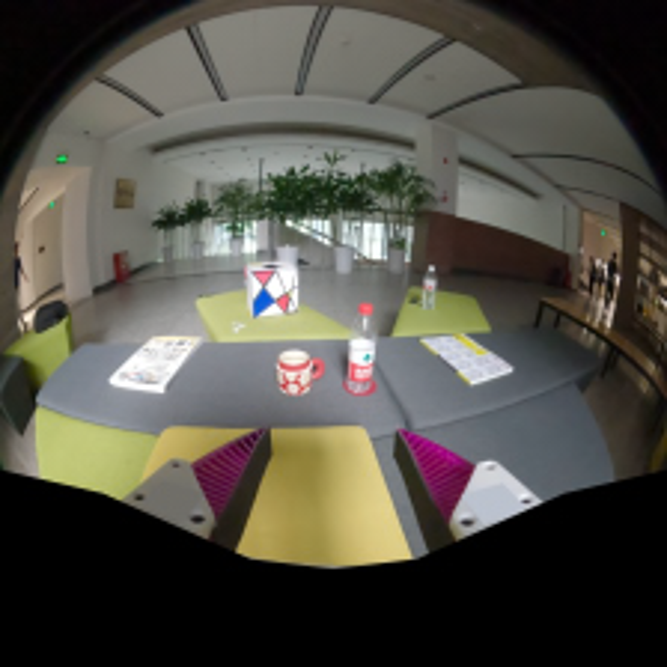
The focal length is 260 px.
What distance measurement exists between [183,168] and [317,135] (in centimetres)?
439.4

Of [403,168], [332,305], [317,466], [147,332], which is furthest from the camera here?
[403,168]

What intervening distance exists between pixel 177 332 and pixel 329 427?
74.76 inches

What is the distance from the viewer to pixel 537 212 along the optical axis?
638.1cm

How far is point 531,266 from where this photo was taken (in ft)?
16.02

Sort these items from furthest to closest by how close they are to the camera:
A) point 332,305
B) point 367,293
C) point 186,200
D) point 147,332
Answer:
point 186,200 → point 367,293 → point 332,305 → point 147,332

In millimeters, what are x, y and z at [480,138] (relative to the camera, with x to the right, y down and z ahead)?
(2850, -3766, 3283)

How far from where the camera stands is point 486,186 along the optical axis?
6610 mm

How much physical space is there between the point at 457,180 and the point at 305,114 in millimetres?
3050

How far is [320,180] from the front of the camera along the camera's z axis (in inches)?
133.61

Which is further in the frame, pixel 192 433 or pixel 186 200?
pixel 186 200

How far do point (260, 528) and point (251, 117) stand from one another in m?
5.49

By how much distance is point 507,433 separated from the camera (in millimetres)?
499

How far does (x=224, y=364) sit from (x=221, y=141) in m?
6.07

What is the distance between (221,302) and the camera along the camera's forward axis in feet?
4.31

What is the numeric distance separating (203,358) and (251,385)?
0.24 m

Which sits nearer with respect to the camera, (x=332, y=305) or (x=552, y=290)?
(x=332, y=305)

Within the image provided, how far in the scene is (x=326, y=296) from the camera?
9.383 ft

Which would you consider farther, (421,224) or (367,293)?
(421,224)

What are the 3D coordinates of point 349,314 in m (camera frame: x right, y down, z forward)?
(0.145, -0.168, 2.376)

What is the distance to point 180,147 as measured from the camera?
3.97 m

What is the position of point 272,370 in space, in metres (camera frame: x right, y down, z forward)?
(-0.181, 0.112, 0.747)

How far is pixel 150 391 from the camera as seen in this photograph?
0.59m
